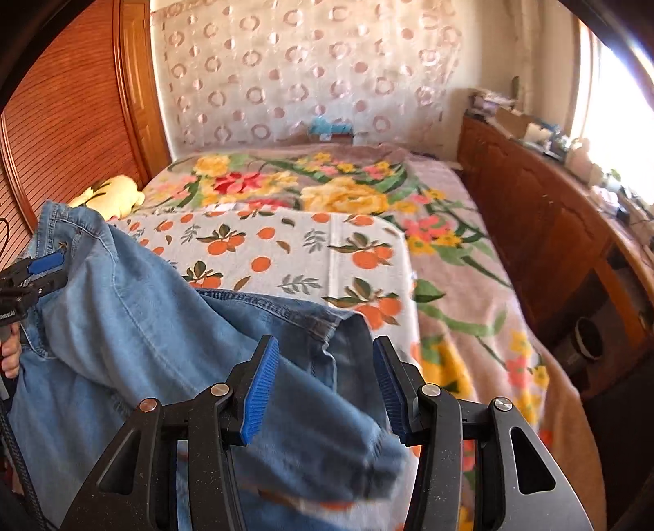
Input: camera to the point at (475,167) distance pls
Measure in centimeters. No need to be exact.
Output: ~138 centimeters.
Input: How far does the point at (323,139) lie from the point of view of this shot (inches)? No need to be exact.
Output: ~60 inches.
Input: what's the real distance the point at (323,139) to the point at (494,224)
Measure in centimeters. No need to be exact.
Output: ~123 centimeters.
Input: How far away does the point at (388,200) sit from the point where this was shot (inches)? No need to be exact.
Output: ~32 inches.
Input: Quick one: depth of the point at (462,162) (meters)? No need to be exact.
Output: ~1.56 meters.
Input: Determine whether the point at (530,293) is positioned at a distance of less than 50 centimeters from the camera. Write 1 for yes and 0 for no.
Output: 0
